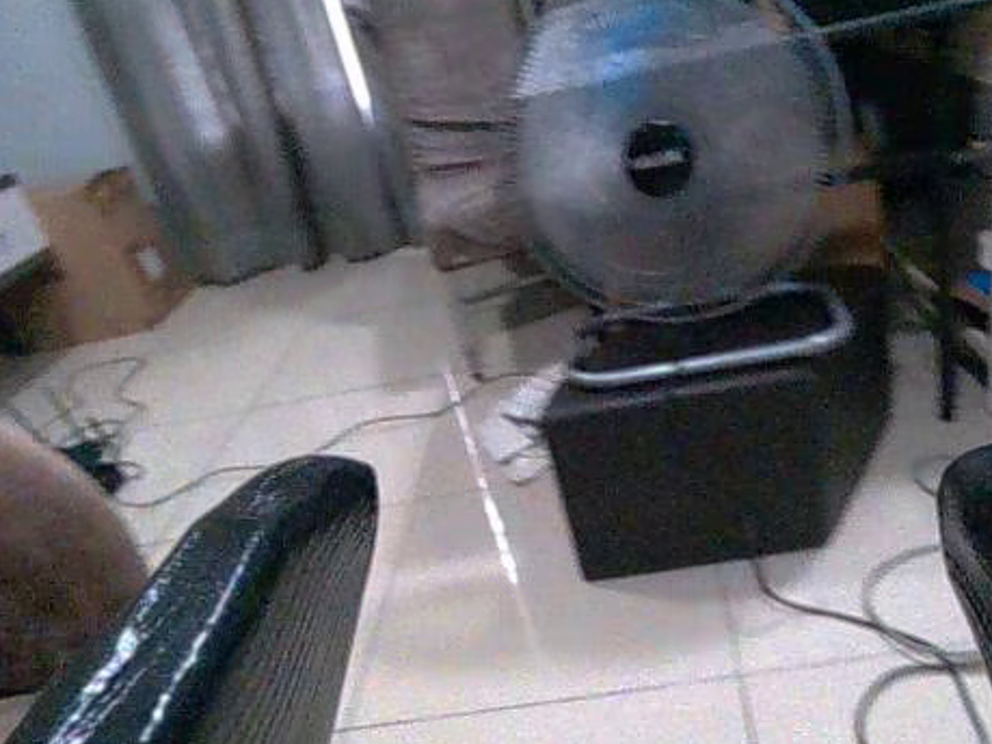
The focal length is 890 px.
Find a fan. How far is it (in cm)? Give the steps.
Location: (684, 107)
Endpoints: (517, 138), (848, 138)
Size in the image = 848 - 517 = 331 px
Real size ≈ 40.0 cm
Depth = focal length · real size / size in the image = 890 · 40.0 / 331 = 107.6 cm
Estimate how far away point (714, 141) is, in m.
1.051
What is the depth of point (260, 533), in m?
0.076
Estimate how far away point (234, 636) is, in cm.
6.6
